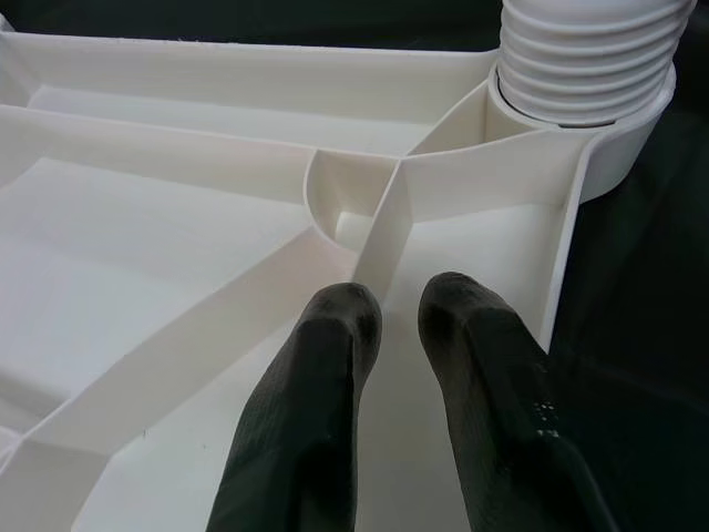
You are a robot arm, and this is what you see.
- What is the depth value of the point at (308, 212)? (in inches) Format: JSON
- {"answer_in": 6}
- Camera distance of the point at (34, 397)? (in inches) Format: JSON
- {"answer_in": 6}
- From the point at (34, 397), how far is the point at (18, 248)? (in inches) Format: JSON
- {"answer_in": 4}
